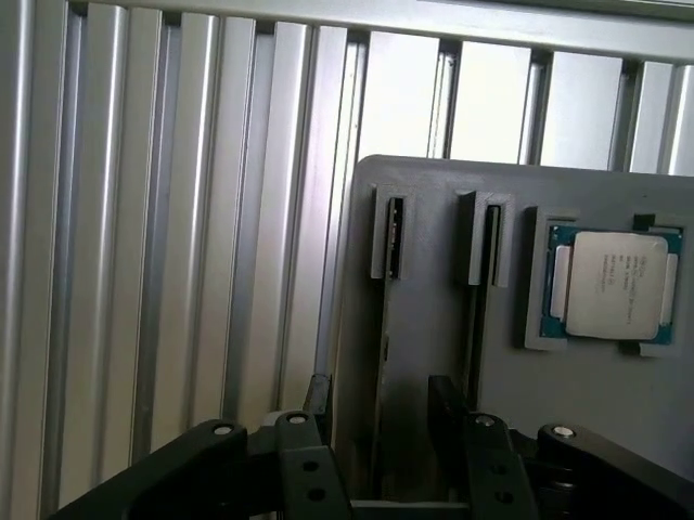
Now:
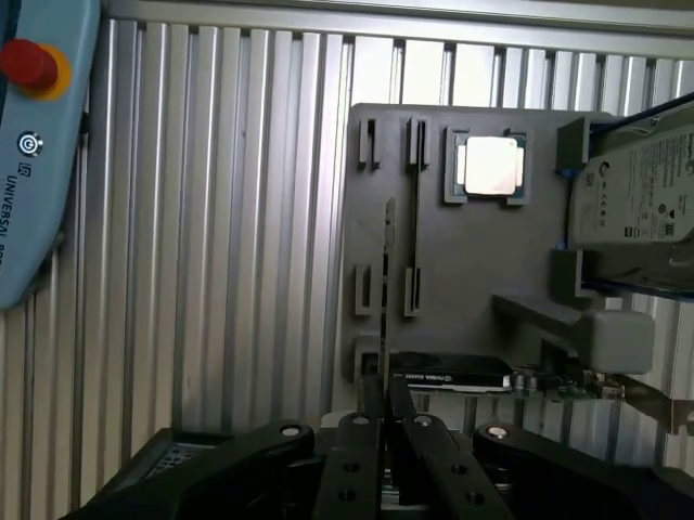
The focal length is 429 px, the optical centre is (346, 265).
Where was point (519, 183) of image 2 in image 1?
[666, 320]
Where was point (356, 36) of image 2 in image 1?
[372, 31]
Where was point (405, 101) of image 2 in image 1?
[457, 148]
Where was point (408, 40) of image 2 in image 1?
[466, 42]
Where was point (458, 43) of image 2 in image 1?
[556, 51]
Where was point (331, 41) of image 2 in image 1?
[326, 38]
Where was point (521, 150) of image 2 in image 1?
[673, 257]
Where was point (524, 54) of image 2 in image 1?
[675, 73]
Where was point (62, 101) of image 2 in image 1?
out of view
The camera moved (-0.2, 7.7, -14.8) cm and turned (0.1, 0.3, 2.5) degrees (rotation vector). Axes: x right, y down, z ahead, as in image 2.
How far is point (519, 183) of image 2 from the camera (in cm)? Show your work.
Match in image 1: (666, 320)
Lens distortion: small
Corrected for the turn = (666, 320) rotated by (-0.1, -0.3, -2.5) degrees = (665, 307)
Parallax in x = 665 - 519 = 146 px
Pixels from centre = 665 - 346 = 319 px
Depth = (focal length × move right - pixels from centre × move ahead) / parallax = (429 × (-0.2) - 319 × (-14.8)) / 146 = (-85.8 - (-4721.2)) / 146 = 4635.4 / 146 = 31.7 cm
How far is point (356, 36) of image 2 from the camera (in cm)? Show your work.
Match in image 1: (372, 31)
Lens distortion: small
Corrected for the turn = (372, 31) rotated by (-0.1, -0.3, -2.5) degrees = (360, 31)
Parallax in y = 31 - 36 = -5 px, too small to triangulate
Estimated depth ≈ 32.8 cm
